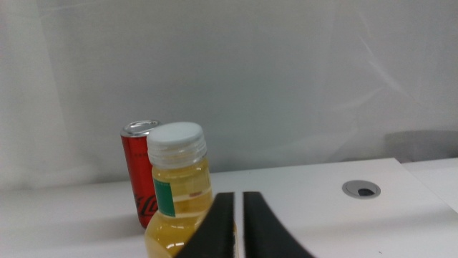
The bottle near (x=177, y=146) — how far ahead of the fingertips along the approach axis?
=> around 9.4 centimetres
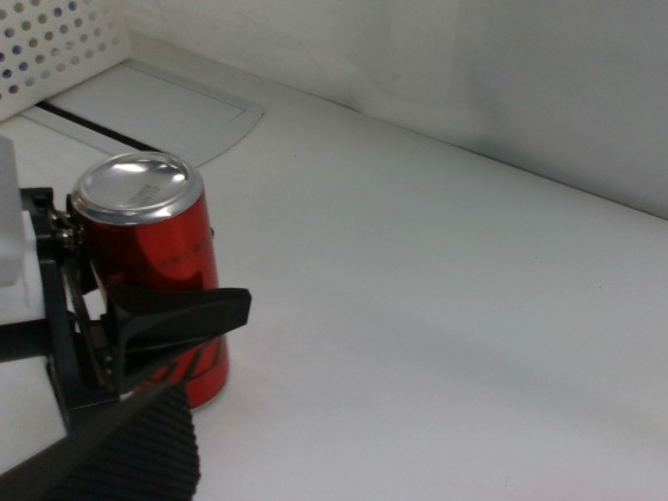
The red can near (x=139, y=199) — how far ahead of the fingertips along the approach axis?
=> around 17.6 centimetres
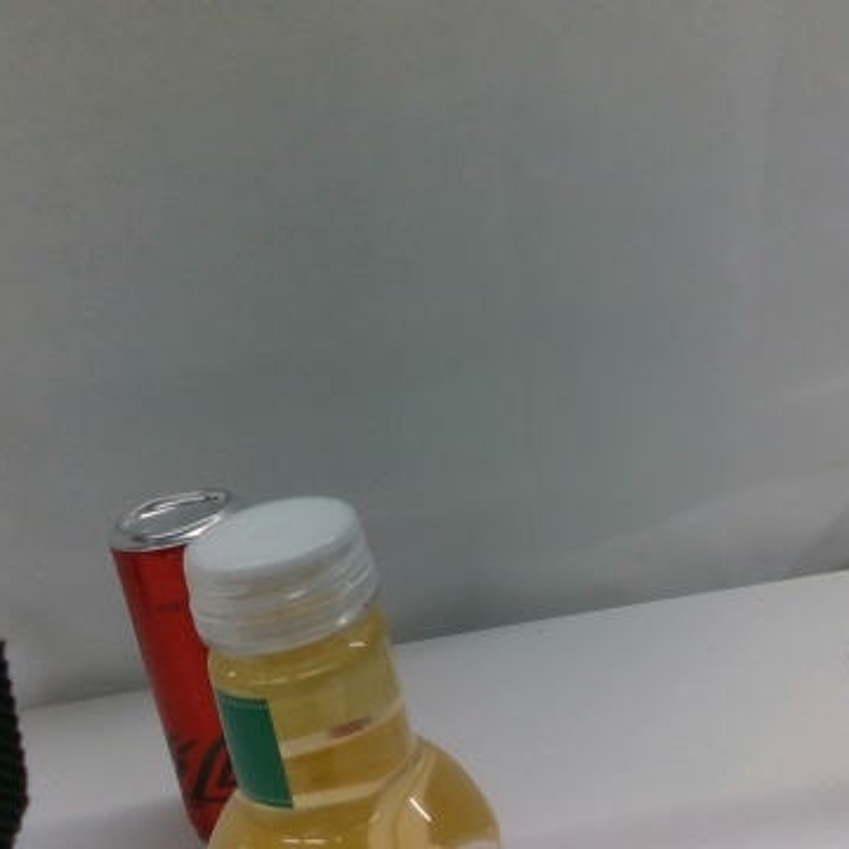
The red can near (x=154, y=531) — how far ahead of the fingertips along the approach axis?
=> around 28.8 centimetres
